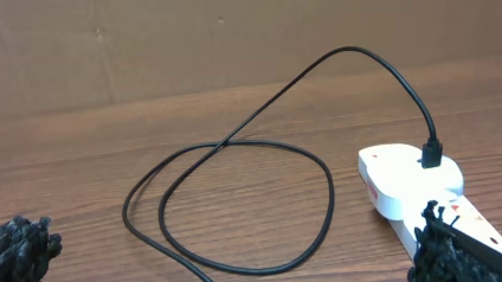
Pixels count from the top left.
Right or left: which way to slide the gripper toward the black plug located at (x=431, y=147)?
right
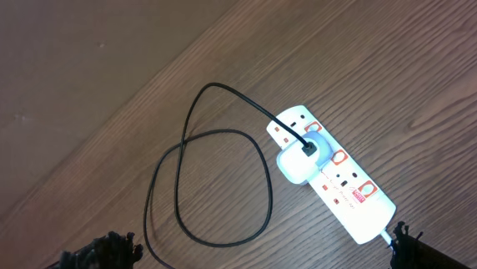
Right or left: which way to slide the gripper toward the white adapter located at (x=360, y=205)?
right
